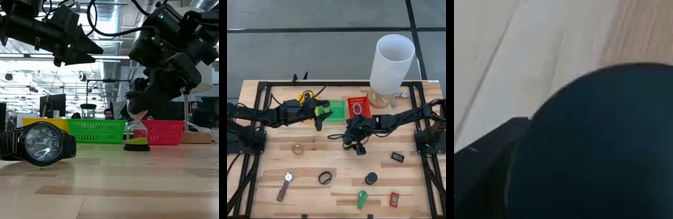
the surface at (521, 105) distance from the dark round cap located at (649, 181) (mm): 117
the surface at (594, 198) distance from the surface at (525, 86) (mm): 119
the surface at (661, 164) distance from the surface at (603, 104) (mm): 14
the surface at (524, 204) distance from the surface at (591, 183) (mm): 11
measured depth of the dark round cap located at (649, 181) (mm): 70
